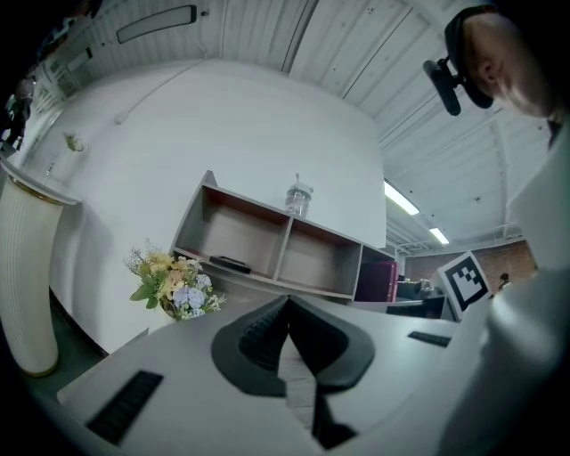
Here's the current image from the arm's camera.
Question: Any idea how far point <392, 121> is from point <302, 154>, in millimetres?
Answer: 1504

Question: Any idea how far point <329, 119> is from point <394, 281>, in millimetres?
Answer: 1140

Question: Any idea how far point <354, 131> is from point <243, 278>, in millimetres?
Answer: 1307

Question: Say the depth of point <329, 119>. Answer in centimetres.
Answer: 83.8

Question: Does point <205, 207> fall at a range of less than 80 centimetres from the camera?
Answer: yep

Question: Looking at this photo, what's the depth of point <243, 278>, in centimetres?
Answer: 46.8

